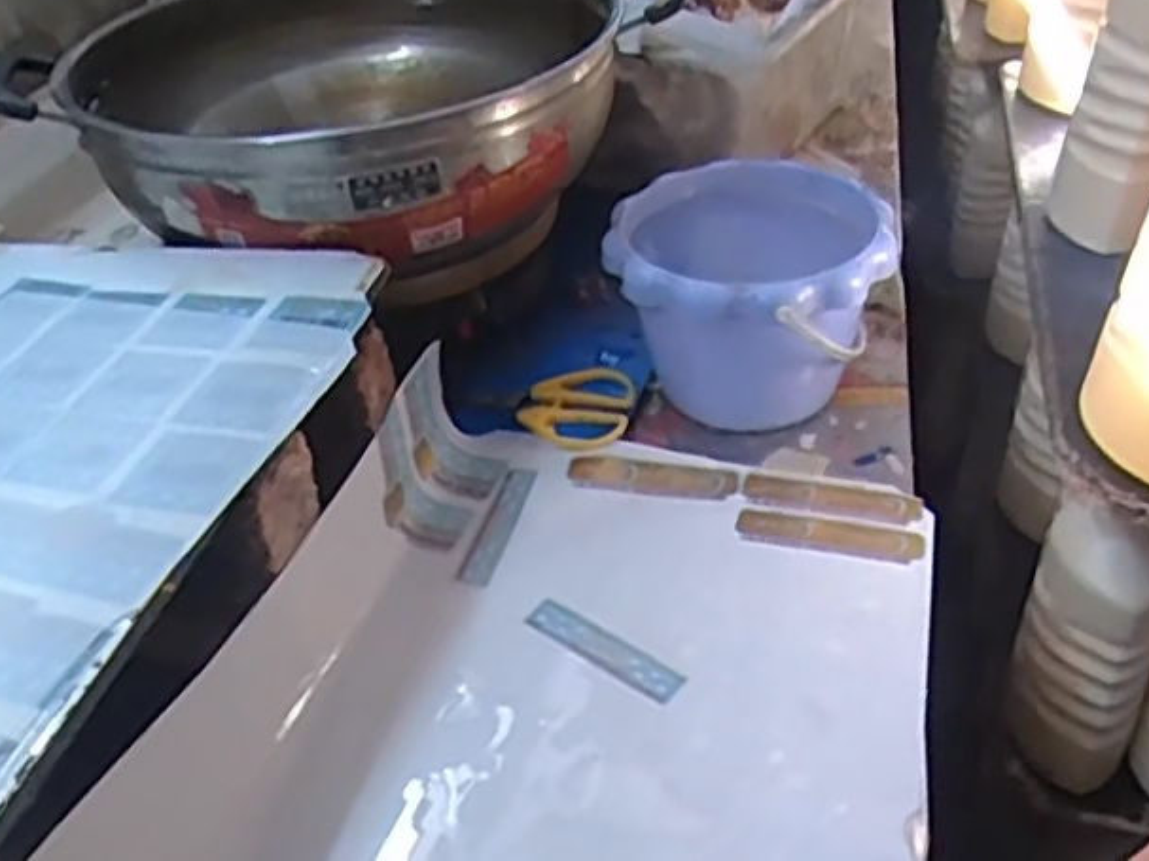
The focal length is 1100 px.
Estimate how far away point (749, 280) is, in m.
0.569
